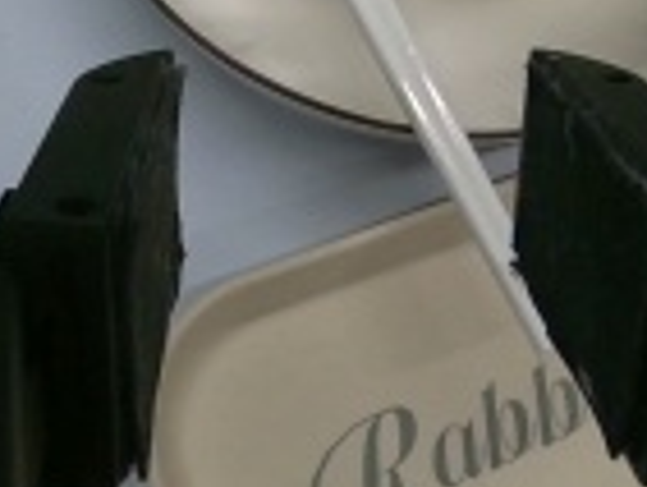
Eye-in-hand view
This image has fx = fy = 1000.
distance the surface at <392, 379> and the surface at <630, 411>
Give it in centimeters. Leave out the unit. 14
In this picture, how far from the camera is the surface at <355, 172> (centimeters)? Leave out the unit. 25
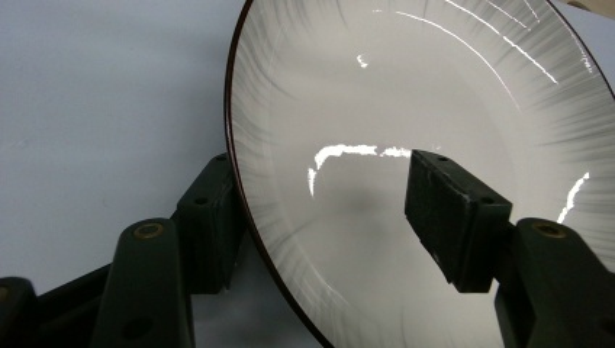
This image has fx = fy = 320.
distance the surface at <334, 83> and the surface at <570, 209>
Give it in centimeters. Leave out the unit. 13
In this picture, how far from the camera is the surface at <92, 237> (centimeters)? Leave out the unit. 9
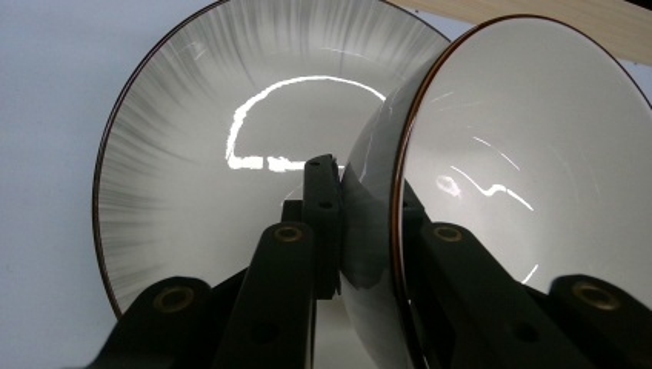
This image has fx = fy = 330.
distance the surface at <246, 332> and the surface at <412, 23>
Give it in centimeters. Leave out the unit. 16
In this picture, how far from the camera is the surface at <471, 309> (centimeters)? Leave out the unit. 5
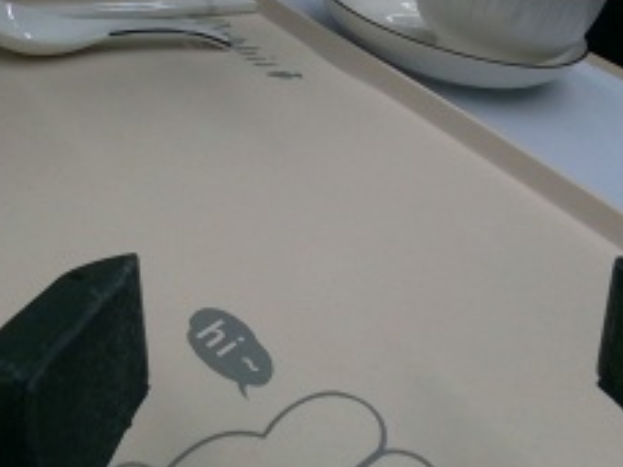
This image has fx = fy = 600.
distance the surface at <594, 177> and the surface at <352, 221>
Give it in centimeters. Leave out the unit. 15
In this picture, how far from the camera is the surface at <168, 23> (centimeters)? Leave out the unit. 35
